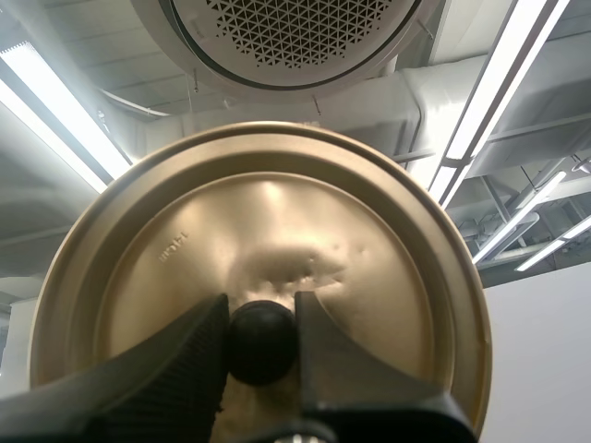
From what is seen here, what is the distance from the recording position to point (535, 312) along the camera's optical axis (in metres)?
0.438

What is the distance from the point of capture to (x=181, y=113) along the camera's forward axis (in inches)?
82.80

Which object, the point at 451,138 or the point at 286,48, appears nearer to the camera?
the point at 286,48

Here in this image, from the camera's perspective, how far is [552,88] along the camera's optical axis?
189.1 cm

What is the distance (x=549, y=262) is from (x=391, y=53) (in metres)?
4.582

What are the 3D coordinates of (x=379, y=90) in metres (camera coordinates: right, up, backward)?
(0.411, 0.686, -1.895)

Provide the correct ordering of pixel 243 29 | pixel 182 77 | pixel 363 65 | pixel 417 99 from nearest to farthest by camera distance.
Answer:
pixel 243 29 < pixel 363 65 < pixel 417 99 < pixel 182 77

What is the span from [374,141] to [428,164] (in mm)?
470

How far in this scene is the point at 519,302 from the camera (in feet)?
1.459

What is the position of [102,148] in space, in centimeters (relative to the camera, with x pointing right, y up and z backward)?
(-89.8, 32.5, -159.9)

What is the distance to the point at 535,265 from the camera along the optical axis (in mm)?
4671

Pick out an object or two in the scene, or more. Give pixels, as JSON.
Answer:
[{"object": "gold lid", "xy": [258, 231]}]

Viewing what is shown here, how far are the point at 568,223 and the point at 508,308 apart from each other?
492.2cm

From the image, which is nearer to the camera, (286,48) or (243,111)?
(286,48)

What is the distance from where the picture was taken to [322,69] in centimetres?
124.3

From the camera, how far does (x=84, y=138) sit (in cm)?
152.5

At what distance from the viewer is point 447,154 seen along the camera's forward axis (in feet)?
6.519

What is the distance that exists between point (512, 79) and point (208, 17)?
4.276 ft
